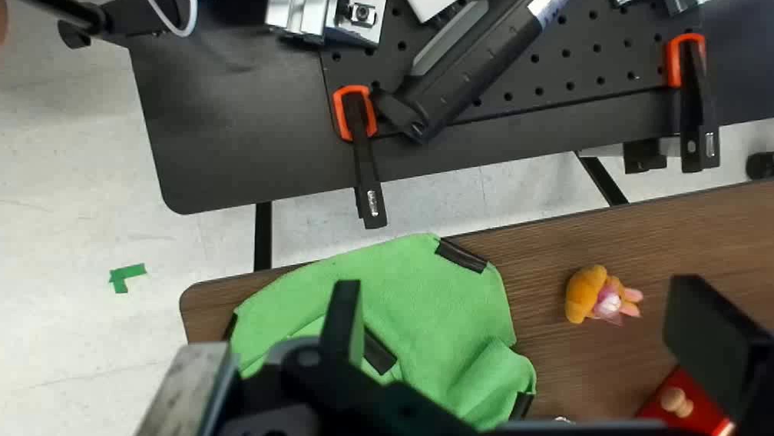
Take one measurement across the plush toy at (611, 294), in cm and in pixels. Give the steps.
Real size ≈ 7.3 cm
Opposite edges: (566, 293), (643, 296)
Apparent size = √((643 − 566)² + (296 − 293)²) = 77 px
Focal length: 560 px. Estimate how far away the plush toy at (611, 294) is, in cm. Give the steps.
Depth = focal length × real size ÷ apparent size = 560 × 7.3 ÷ 77 = 53.1 cm
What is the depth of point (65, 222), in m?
1.230
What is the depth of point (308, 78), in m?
0.497
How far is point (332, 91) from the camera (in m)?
0.492
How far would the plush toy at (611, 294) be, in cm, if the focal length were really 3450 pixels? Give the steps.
Depth = focal length × real size ÷ apparent size = 3450 × 7.3 ÷ 77 = 327.1 cm
